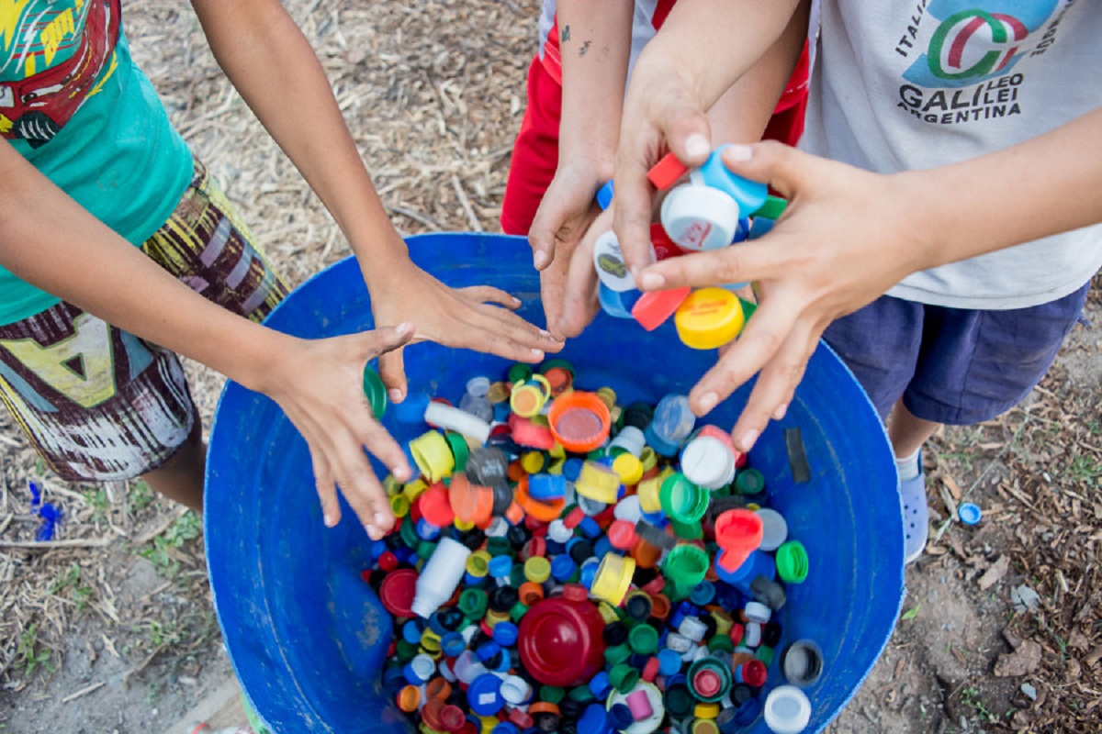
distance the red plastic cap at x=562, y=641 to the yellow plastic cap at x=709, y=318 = 39.2 centimetres
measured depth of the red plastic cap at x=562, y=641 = 87.4 centimetres
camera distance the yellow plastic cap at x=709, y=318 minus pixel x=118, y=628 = -45.9 centimetres
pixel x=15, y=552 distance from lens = 109.6 centimetres
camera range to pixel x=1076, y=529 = 104.8 centimetres
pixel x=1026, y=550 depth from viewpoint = 104.7 centimetres
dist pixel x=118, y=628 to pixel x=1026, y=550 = 92.0 centimetres
